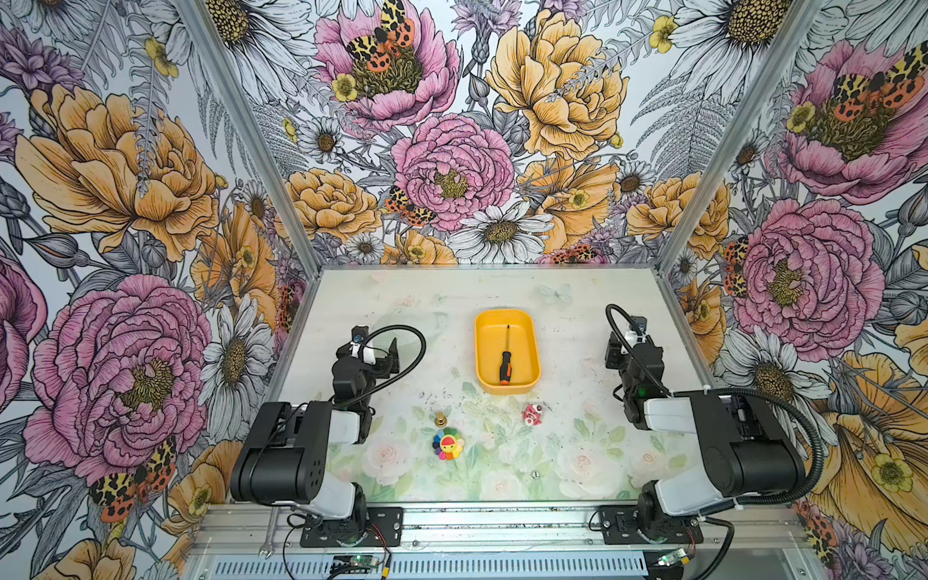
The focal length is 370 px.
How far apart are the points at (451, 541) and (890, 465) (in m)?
0.774
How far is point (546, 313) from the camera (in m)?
1.121
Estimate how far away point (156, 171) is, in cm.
65.2
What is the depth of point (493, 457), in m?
0.849
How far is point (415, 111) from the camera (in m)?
0.894
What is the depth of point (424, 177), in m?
1.027
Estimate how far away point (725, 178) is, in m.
0.981
